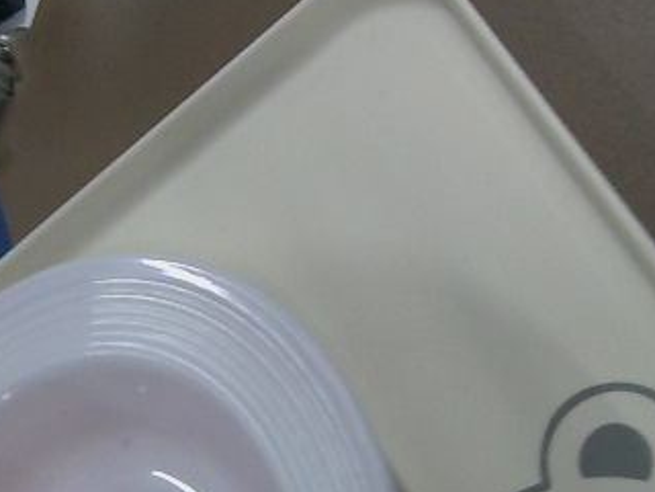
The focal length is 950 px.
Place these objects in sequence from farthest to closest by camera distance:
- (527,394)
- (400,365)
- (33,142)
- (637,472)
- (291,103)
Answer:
(33,142) → (291,103) → (400,365) → (527,394) → (637,472)

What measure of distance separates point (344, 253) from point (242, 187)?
0.161 feet

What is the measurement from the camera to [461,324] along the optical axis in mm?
247

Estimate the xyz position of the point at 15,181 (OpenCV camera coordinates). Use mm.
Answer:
(-120, -25, 372)

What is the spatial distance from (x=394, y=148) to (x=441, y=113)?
0.057ft

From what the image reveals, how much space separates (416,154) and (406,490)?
0.095 metres

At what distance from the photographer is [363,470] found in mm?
214

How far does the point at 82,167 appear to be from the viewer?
1.158 feet

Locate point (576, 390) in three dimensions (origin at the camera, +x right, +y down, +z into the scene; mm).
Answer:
(60, 35, 224)

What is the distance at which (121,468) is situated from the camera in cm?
27.7

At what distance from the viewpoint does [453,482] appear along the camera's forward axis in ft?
0.768

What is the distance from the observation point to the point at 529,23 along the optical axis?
26.8 centimetres

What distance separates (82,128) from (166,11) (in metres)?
0.054

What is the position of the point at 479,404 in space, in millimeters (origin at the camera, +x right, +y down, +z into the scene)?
(38, 40, 237)

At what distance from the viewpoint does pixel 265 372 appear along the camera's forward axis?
238 millimetres

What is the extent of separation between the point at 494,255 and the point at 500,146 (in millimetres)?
32

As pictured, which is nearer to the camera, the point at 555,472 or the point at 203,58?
the point at 555,472

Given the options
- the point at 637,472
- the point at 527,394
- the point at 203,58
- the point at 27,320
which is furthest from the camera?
the point at 203,58

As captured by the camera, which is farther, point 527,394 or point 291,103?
point 291,103

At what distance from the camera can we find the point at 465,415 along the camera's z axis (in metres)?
0.238

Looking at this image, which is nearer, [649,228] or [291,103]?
[649,228]

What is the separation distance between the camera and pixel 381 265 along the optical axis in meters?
0.267

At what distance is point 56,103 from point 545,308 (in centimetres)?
22.3
